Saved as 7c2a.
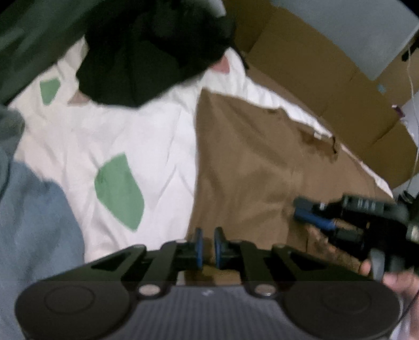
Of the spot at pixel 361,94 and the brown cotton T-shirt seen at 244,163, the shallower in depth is the brown cotton T-shirt seen at 244,163.
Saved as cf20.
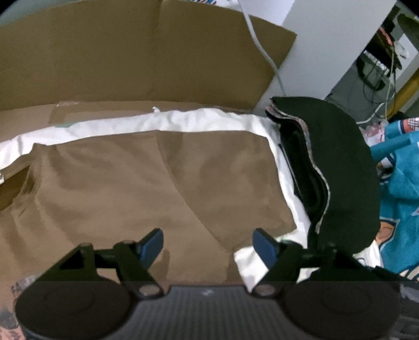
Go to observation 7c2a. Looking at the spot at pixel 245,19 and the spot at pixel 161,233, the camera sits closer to the spot at pixel 161,233.
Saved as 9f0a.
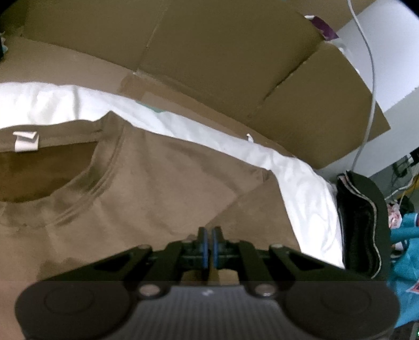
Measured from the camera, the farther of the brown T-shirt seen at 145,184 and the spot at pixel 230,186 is the spot at pixel 230,186.
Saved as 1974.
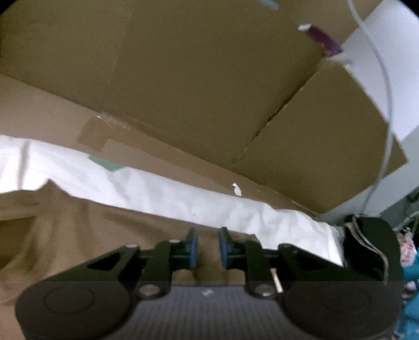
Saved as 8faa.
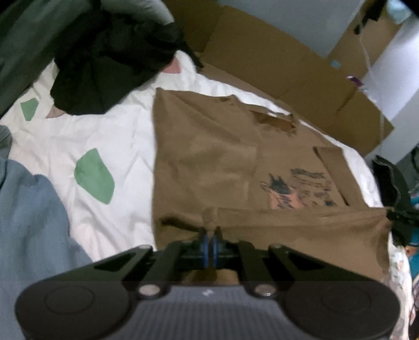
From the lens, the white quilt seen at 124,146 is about 0.242 meters away.
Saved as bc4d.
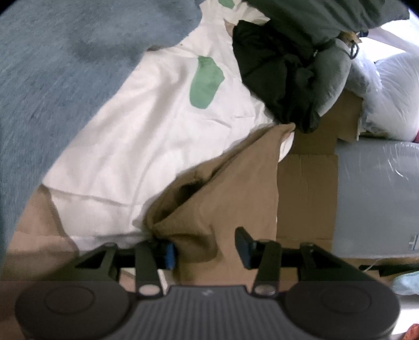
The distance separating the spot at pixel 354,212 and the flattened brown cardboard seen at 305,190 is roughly 0.214 meters.
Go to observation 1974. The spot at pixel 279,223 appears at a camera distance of 0.234 meters.
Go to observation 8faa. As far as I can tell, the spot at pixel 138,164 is 0.233 meters from the camera.
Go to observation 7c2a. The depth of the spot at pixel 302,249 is 0.223 meters.
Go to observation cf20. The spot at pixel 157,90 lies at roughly 0.365 meters from the camera.
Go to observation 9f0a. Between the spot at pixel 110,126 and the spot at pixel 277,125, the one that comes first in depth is the spot at pixel 110,126.
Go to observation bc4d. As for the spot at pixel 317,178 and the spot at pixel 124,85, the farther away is the spot at pixel 317,178.
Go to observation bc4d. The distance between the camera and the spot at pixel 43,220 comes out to 0.061 meters.
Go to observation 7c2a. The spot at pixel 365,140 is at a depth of 0.505 meters.
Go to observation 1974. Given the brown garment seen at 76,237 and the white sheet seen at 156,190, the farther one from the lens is the white sheet.
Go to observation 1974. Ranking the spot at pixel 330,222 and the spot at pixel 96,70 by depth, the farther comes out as the spot at pixel 330,222.
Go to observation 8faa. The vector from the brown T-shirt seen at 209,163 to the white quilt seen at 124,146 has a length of 0.118 meters.
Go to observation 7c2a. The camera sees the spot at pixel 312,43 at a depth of 0.430 meters.
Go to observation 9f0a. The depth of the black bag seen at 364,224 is 0.263 meters.
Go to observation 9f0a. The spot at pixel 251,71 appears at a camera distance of 0.281 meters.
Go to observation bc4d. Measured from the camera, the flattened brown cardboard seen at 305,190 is 0.621 meters away.
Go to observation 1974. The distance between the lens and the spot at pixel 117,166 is 0.190 meters.
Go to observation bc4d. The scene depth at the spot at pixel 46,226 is 0.063 meters.
